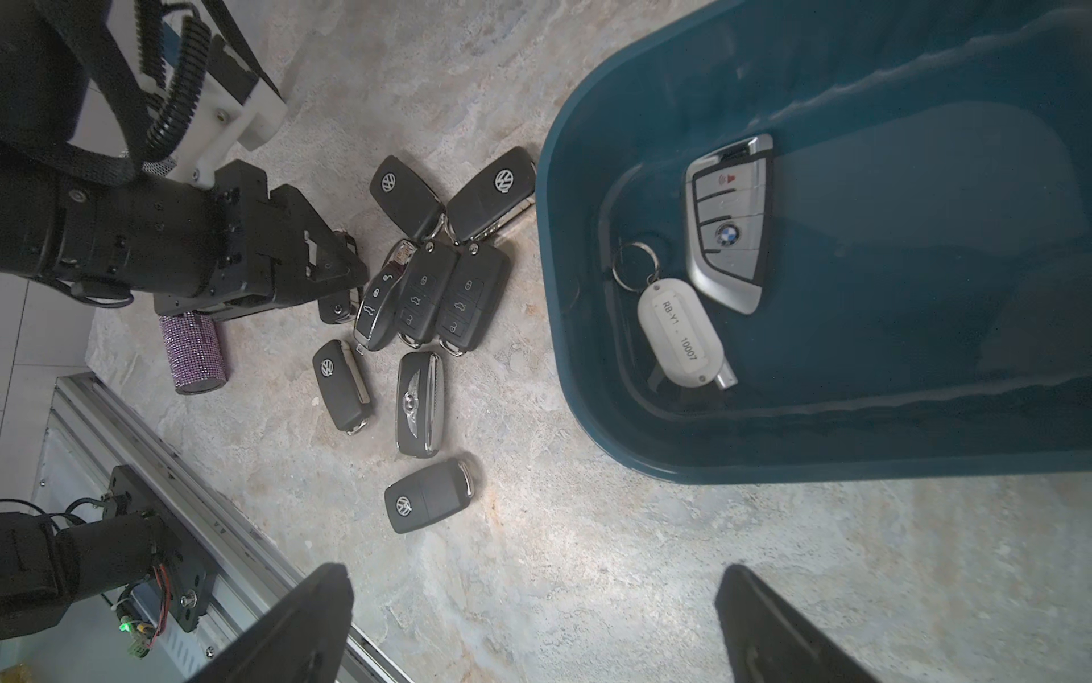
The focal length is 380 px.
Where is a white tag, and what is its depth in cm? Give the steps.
Pixel: (681, 333)
Edges: (656, 281), (704, 384)
Size in pixels = √((704 − 656)² + (384 − 281)²) = 114 px
Physical size ≈ 5.5 cm
Distance from the camera = focal length × physical size ÷ size in pixels = 380 × 5.5 ÷ 114 = 18.3 cm
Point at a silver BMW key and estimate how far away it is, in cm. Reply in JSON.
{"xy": [731, 223], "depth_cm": 18.6}
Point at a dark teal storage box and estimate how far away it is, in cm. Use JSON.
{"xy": [550, 247], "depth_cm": 16.9}
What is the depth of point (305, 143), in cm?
34.9
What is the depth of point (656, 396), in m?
0.21
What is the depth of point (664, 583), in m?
0.21
